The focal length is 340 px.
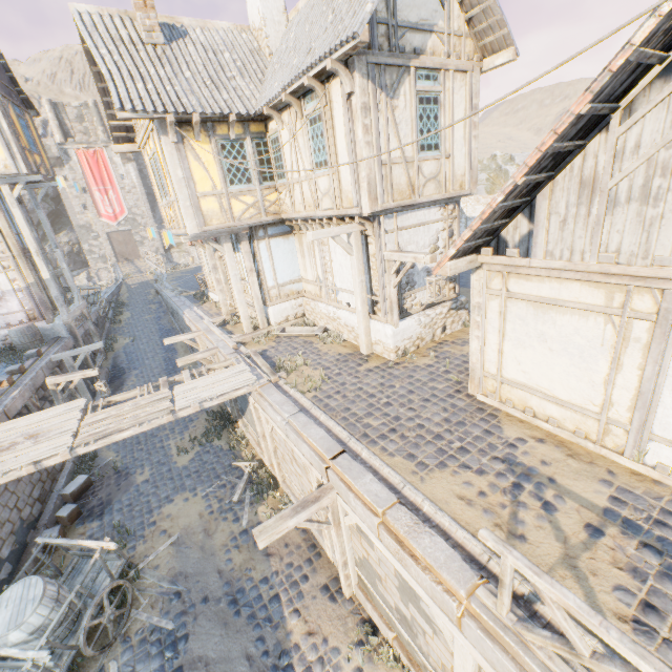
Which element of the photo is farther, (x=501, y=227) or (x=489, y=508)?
(x=501, y=227)

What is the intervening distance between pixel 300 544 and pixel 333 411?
11.8 ft

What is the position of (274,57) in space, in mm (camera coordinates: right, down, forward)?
(-1960, -8893, 10719)

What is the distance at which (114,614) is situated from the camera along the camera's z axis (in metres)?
6.79

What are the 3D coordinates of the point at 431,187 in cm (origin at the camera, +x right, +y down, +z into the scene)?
(248, -387, 876)

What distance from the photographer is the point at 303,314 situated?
13328mm

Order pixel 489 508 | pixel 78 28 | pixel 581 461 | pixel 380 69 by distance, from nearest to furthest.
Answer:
pixel 489 508
pixel 581 461
pixel 380 69
pixel 78 28

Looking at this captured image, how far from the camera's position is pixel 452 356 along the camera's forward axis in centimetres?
925

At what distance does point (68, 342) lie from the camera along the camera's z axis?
50.9 ft

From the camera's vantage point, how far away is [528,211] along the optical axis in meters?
5.21

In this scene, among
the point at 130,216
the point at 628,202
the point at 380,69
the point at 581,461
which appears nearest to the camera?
the point at 628,202

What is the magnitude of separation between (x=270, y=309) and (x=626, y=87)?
10.6 meters

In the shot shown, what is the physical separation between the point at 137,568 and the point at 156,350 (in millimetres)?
14328

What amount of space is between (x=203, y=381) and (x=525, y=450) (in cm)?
779

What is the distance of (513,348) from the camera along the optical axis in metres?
6.28

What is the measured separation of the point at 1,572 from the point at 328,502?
839 centimetres

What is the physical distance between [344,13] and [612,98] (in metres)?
5.76

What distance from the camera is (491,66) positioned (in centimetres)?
859

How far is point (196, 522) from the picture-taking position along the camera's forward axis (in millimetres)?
9312

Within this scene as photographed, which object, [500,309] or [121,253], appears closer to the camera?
[500,309]

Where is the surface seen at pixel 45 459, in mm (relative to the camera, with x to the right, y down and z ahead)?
(-6210, 2639, 7188)

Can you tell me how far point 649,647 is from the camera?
10.9 feet

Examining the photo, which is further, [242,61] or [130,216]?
[130,216]
